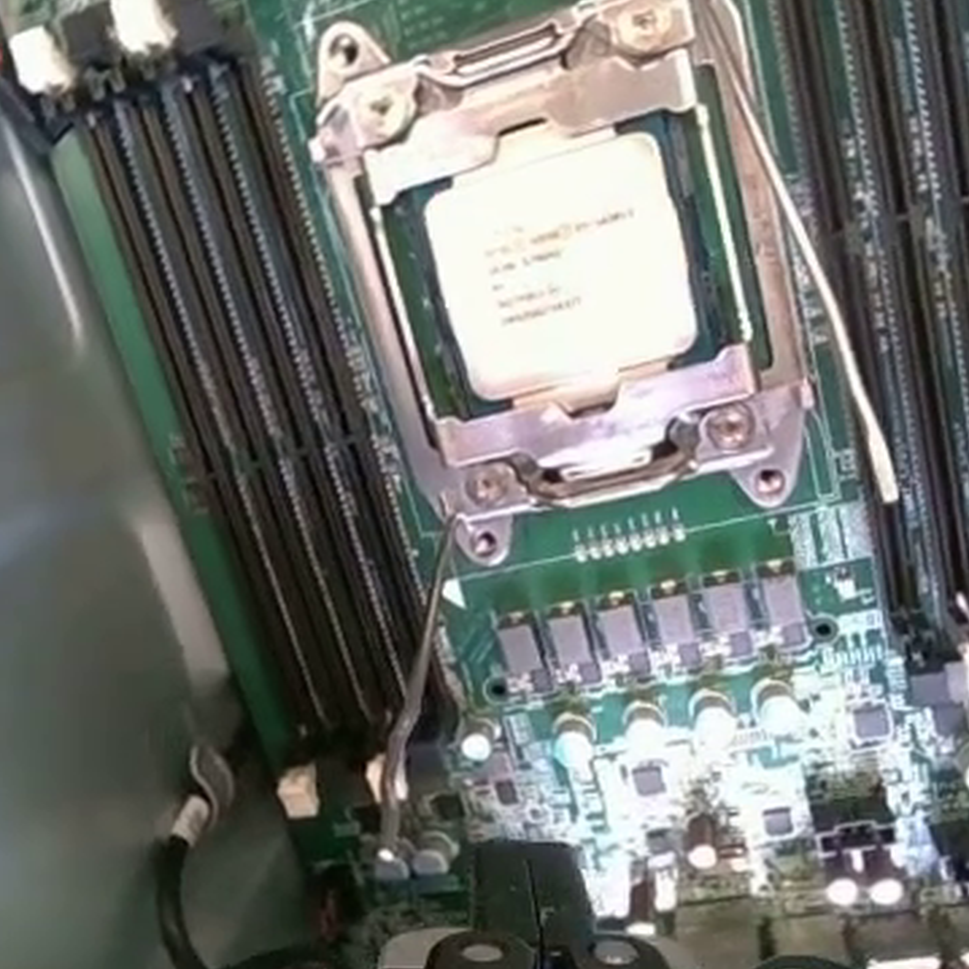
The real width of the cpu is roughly 4.3 centimetres.
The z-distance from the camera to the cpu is 18.7 centimetres.
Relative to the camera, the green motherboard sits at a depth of 20.6 centimetres.
